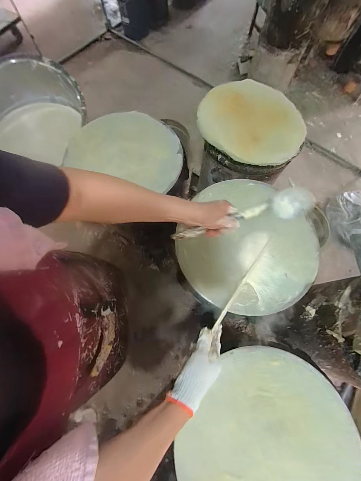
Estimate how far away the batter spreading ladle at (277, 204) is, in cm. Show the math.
Edge pixels: (173, 239), (309, 191)
Physical size ≈ 32.8 cm
Apparent size = √((309 − 173)² + (239 − 191)²) = 144 px
Focal length ≈ 210 px
Depth = focal length × physical size / apparent size = 210 × 32.8 / 144 = 47.8 cm
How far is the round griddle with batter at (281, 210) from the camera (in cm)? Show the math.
Edge pixels: (173, 239), (300, 188)
Physical size ≈ 37.8 cm
Apparent size = √((300 − 173)² + (239 − 188)²) = 137 px
Depth = focal length × physical size / apparent size = 210 × 37.8 / 137 = 57.9 cm
